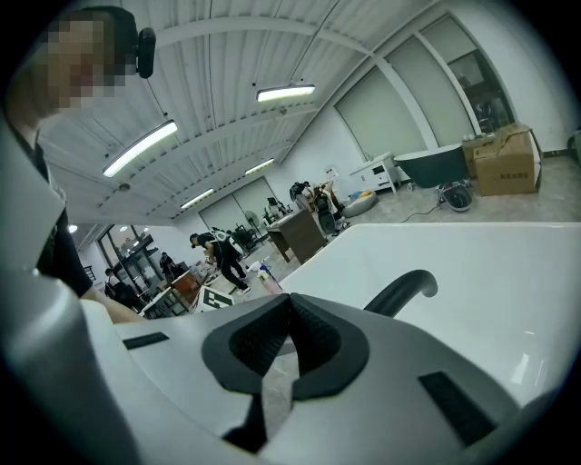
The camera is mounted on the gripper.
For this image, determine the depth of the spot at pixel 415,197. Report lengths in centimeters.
186.3 cm
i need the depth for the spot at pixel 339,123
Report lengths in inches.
119.8 in
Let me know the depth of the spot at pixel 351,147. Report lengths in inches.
126.6 in
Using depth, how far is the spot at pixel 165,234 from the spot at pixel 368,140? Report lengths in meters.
7.093 m
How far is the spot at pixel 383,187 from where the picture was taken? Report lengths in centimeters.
270.7 cm
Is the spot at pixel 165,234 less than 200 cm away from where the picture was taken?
no
